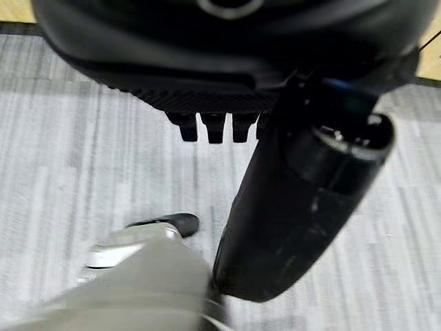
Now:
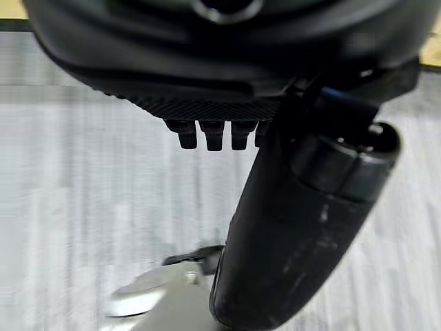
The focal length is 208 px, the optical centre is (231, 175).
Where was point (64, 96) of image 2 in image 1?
[77, 90]
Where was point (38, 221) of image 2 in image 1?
[43, 196]
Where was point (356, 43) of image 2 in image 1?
on the gripper
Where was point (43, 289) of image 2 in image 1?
[41, 261]
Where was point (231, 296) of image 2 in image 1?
on the gripper
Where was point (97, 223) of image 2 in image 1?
[100, 200]
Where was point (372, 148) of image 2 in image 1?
on the gripper
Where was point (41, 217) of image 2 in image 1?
[47, 193]
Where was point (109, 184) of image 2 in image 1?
[113, 165]
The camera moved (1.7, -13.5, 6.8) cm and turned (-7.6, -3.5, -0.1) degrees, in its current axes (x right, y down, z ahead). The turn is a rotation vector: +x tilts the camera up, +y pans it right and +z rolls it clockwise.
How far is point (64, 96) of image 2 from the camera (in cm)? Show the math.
Same point in image 1: (77, 90)
Lens distortion: small
Without the rotation = (77, 90) rotated by (7.6, 3.5, 0.1) degrees = (87, 60)
Shift in y = 60 - 96 = -36 px
Pixels from centre = 60 - 175 = -115 px
Depth = (focal length * move down - pixels from centre * move ahead) / shift = (208 * (-13.5) - (-115) * 6.8) / (-36) = (-2808 - (-782)) / (-36) = -2026 / (-36) = 56.3 cm
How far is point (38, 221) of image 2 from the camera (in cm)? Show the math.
Same point in image 1: (43, 196)
Lens distortion: small
Without the rotation = (43, 196) rotated by (7.6, 3.5, 0.1) degrees = (66, 168)
Shift in y = 168 - 221 = -53 px
Pixels from centre = 168 - 175 = -7 px
Depth = (focal length * move down - pixels from centre * move ahead) / shift = (208 * (-13.5) - (-7) * 6.8) / (-53) = (-2808 - (-47.6)) / (-53) = -2760.4 / (-53) = 52.1 cm
